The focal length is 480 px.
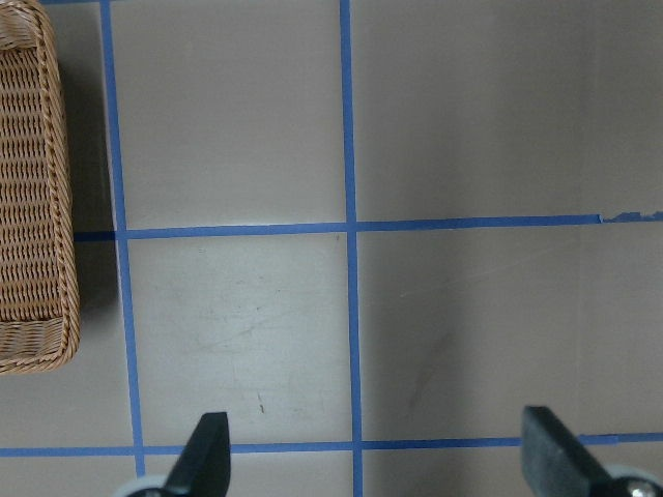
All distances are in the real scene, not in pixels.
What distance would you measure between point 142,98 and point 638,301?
0.553 metres

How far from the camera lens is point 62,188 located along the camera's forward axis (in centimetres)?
43.5

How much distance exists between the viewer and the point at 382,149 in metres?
0.487

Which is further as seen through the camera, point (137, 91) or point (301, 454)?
point (301, 454)

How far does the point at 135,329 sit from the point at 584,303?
18.70 inches

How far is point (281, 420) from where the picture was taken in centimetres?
51.9

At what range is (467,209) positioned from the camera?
0.492 meters

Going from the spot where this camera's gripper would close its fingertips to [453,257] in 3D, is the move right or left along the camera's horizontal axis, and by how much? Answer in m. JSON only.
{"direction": "right", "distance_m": 0.110}

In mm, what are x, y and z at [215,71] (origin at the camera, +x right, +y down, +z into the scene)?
(-121, -177, 482)

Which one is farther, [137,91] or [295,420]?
[295,420]

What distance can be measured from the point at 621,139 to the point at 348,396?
0.385 m

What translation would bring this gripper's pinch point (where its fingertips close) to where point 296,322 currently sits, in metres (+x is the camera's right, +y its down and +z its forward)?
(-0.053, 0.021, 0.347)

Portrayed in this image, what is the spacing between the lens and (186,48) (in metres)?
0.480

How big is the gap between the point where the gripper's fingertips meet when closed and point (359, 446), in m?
0.393

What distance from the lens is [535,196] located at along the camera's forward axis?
1.604 ft

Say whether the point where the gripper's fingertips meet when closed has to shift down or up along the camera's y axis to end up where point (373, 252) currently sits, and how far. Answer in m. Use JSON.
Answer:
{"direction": "up", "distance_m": 0.054}

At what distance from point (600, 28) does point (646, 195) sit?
17.3 centimetres

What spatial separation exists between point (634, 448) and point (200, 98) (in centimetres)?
59.0

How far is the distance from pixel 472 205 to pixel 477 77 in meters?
0.128

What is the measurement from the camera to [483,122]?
0.482 metres

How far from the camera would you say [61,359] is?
1.471 ft

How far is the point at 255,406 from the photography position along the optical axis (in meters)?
0.518

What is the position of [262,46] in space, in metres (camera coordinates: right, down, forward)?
(-0.073, -0.201, 0.478)

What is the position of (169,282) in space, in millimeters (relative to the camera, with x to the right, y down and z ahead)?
(-176, 36, 505)
